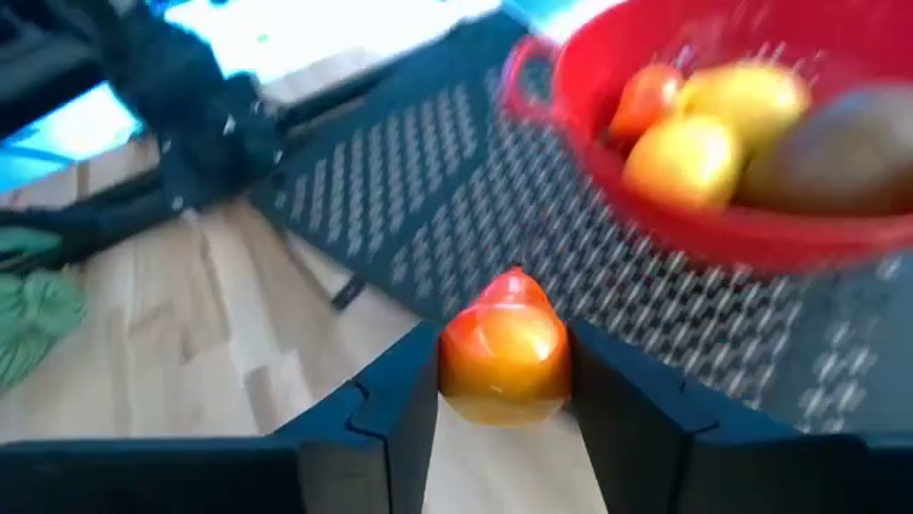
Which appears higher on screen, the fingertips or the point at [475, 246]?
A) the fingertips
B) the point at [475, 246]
B) the point at [475, 246]
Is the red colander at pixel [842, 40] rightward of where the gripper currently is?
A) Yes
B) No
A) Yes
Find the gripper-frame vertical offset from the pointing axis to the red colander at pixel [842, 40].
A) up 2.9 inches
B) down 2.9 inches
A) up 2.9 inches
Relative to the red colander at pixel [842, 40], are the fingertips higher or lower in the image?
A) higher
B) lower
B) lower
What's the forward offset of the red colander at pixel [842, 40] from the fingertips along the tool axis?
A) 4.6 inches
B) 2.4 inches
A) 4.6 inches
